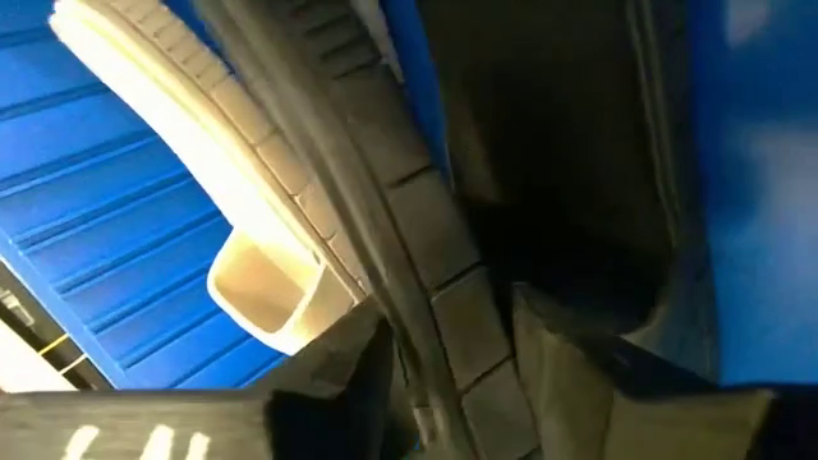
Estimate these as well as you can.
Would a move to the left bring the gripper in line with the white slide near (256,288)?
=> Yep
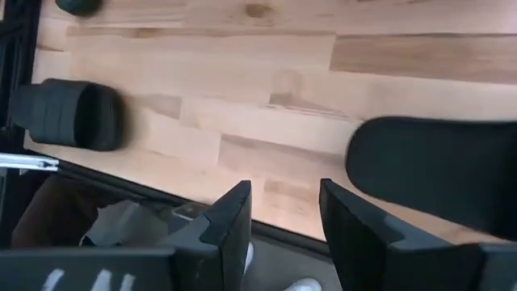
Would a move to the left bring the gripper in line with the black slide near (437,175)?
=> Nope
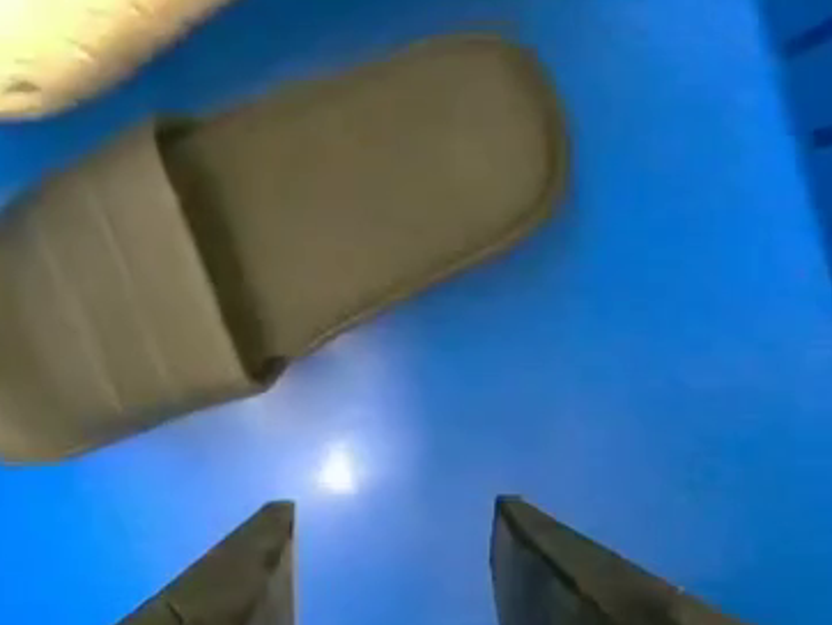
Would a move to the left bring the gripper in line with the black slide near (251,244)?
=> Yep
